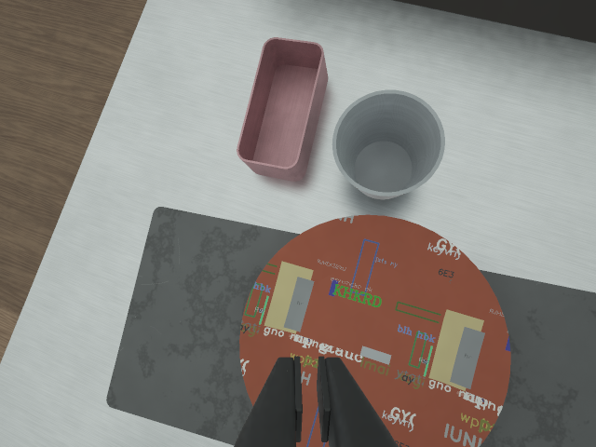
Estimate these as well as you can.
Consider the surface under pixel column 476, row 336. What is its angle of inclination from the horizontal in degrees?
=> approx. 21 deg
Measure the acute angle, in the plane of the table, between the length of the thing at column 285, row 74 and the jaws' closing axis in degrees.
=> approx. 77 deg
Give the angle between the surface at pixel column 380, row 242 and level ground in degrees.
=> approx. 21 deg
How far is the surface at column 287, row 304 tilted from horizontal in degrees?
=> approx. 20 deg
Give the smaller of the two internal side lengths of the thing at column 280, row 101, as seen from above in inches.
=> approx. 2.1 inches
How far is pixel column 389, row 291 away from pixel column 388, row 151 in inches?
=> approx. 5.2 inches
